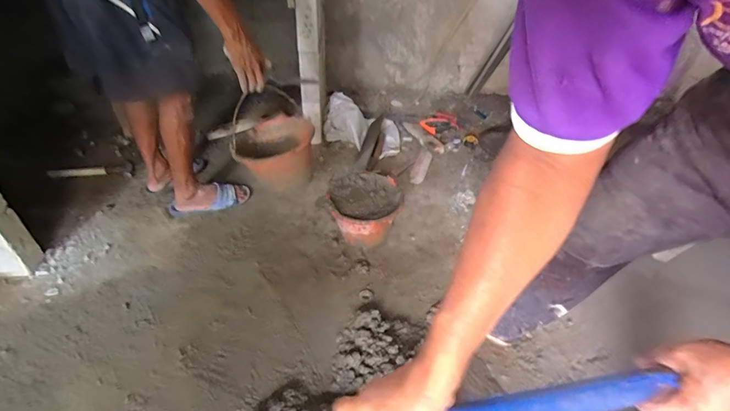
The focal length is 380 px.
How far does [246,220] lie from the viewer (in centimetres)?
127.7

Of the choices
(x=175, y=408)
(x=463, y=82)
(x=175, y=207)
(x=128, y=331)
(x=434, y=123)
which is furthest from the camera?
(x=463, y=82)

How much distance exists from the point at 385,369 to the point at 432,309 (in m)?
0.254

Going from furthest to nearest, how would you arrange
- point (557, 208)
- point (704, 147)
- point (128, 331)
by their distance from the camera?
point (128, 331)
point (704, 147)
point (557, 208)

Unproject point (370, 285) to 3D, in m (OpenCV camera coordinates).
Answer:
(0.016, 0.228, 1.082)

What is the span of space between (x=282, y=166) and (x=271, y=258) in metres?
0.291

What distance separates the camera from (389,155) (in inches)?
60.08

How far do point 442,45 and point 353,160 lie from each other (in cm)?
72.4

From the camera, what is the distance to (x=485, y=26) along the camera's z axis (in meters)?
1.672

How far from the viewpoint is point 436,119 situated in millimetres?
1634

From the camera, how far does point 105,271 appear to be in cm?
105.3

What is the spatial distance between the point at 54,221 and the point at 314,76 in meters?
0.948

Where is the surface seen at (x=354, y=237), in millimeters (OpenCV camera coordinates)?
(-32, 102, 1201)

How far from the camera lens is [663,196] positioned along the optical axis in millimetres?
523

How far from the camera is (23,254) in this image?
97.7 centimetres

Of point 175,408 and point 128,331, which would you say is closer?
point 175,408

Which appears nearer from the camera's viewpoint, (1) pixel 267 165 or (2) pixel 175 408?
(2) pixel 175 408

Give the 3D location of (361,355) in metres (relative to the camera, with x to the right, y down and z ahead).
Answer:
(-0.008, 0.348, 0.881)

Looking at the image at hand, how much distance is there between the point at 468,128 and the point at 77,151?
1.523 meters

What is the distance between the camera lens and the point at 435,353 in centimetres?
35.8

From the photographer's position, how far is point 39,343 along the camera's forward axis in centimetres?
88.1

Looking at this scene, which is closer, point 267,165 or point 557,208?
point 557,208

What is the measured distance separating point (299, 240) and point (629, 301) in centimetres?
95.4
